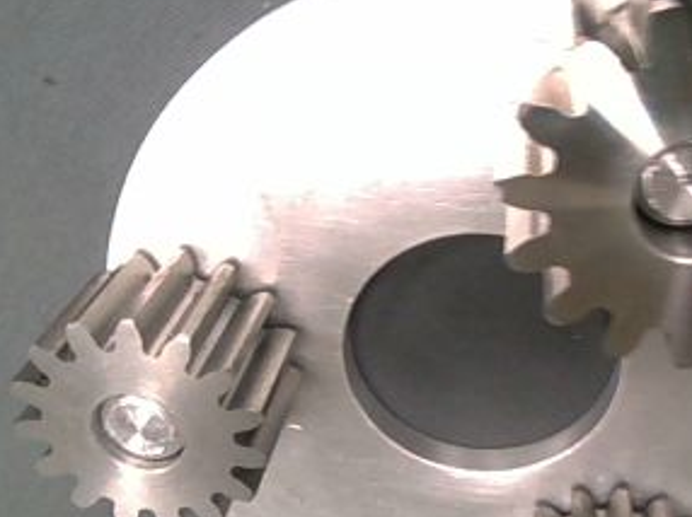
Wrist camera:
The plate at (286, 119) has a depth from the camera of 0.151 m.
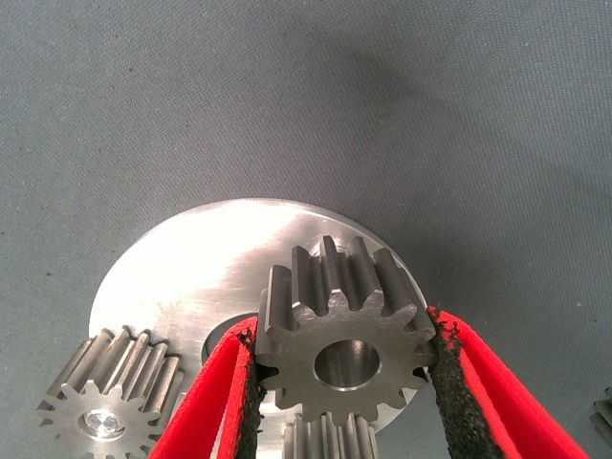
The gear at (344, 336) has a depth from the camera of 0.078 m.
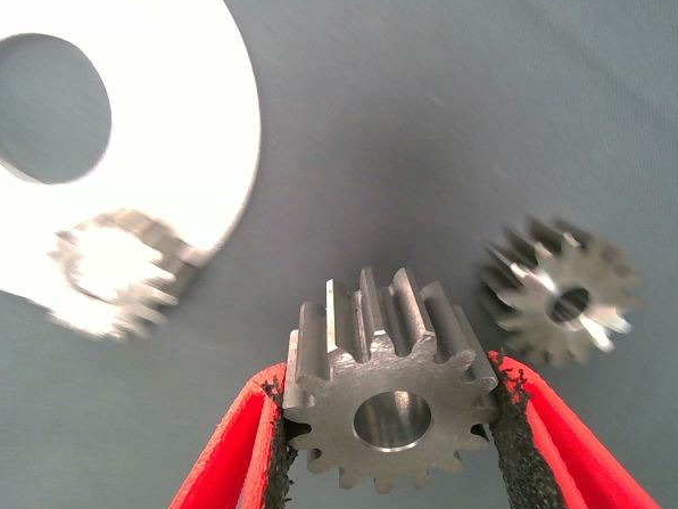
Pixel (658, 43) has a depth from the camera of 0.152 m.
